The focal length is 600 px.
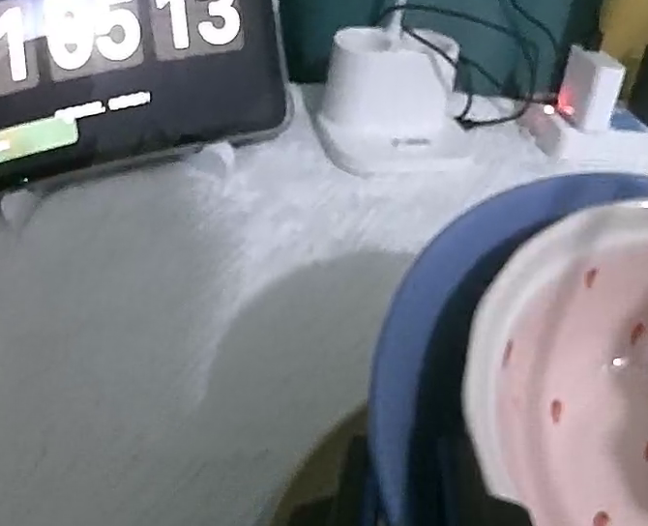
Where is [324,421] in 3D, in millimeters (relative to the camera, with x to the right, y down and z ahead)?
(-1, 65, 242)

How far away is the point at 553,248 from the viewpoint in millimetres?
149

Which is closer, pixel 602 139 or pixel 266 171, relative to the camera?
pixel 266 171

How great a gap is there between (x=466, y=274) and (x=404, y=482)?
60 millimetres

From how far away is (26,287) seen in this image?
0.288 metres

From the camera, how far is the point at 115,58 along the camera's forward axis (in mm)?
342

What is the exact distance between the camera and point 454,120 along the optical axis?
436 mm

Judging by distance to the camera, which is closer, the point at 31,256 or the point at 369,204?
the point at 31,256

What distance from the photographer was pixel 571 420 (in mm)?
162

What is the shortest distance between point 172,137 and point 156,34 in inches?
2.69

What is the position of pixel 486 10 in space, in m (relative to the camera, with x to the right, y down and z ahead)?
(0.123, -0.204, 0.432)

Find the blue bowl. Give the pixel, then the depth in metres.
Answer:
(413, 360), 0.131 metres

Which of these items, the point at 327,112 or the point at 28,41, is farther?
the point at 327,112

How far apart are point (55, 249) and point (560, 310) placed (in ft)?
0.875

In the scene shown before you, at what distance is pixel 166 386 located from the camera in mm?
249

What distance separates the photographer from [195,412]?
0.788 ft

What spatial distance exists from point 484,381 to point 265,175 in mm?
277

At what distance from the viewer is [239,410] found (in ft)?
0.795
